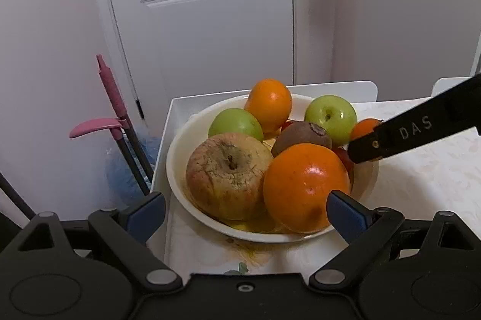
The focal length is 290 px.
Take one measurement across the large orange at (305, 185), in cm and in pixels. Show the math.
Physical size: about 6.1 cm
Edges: (280, 223), (329, 149)
Size in the image = sqrt((329 - 280)^2 + (223 - 149)^2) = 89 px
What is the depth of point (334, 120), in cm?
26.2
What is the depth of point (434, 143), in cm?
30.4
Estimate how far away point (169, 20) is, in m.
1.11
